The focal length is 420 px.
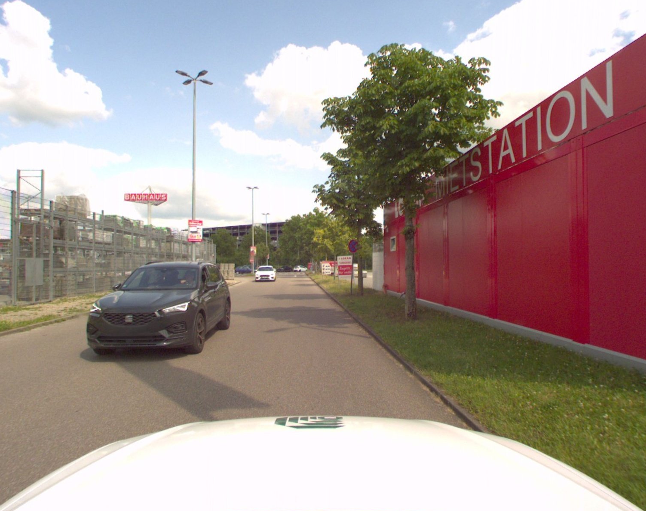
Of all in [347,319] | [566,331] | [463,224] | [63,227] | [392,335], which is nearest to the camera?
[566,331]

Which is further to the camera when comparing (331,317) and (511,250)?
(331,317)

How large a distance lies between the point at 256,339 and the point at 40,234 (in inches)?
502

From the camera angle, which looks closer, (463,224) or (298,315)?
(463,224)

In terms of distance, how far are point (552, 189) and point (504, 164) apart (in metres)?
1.48

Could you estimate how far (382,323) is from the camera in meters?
9.54

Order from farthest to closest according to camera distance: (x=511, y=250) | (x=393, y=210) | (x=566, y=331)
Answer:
1. (x=393, y=210)
2. (x=511, y=250)
3. (x=566, y=331)

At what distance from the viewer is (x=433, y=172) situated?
35.5 feet

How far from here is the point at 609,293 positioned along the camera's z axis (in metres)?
5.13

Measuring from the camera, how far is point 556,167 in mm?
6127

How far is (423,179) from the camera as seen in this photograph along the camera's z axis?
9.88 metres

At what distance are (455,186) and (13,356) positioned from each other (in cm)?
956

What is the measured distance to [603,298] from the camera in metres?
5.23

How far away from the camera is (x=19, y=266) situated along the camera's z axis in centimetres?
1487

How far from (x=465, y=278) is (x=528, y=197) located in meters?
2.87

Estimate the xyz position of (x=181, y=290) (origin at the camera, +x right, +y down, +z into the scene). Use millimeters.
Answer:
(-2713, 651, 7787)

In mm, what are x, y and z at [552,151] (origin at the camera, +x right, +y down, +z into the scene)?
(3308, -1485, 6245)

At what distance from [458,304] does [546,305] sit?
10.8 ft

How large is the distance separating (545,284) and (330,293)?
13822 millimetres

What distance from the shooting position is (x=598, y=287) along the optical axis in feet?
17.5

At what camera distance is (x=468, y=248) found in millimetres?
9188

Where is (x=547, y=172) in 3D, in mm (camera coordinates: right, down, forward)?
(3301, -1202, 6349)
